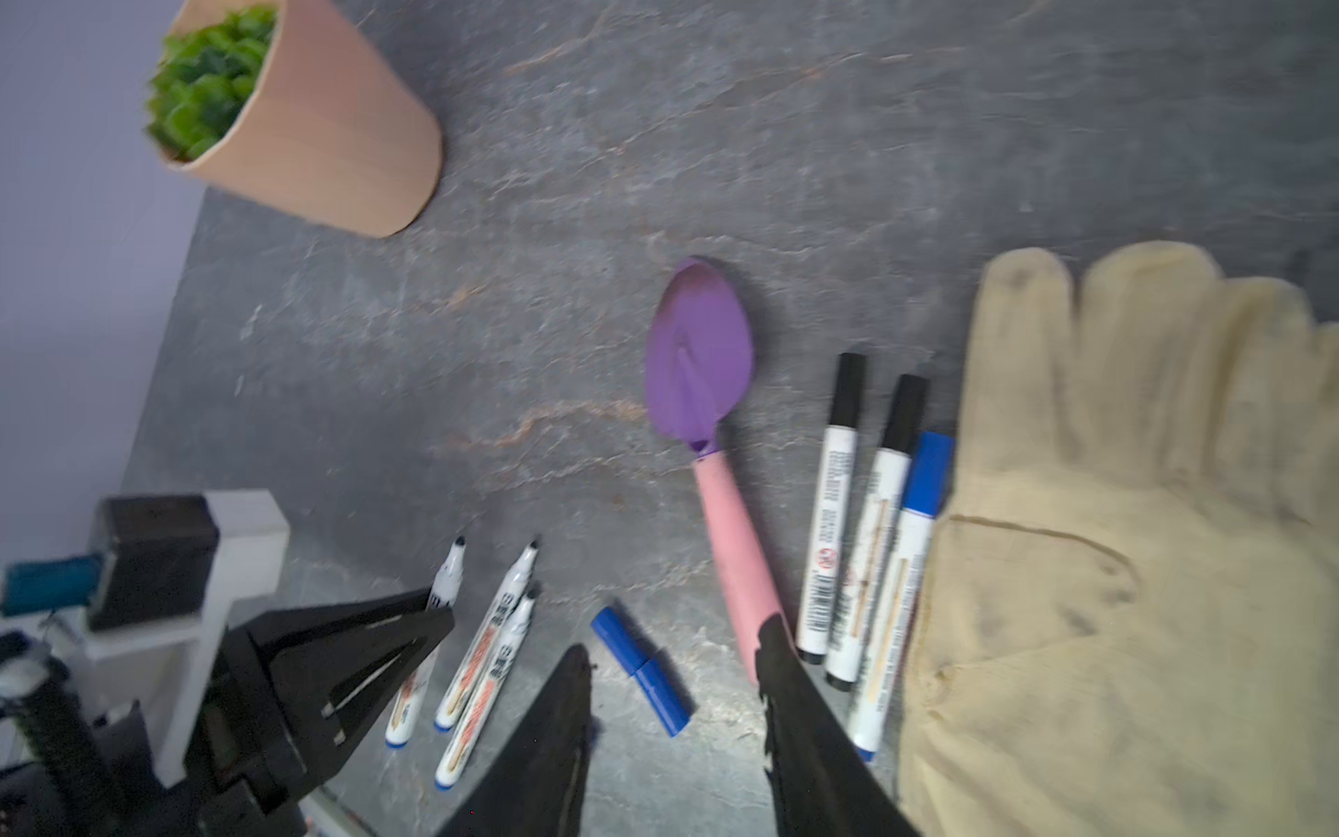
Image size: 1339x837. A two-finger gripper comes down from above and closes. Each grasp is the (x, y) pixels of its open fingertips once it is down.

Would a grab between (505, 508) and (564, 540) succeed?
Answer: No

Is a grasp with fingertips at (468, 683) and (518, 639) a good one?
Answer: No

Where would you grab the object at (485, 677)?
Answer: [[463, 642], [516, 694]]

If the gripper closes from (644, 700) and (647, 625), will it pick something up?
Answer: No

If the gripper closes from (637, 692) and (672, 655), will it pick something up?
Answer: Yes

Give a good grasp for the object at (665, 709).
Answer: [[625, 686], [667, 638]]

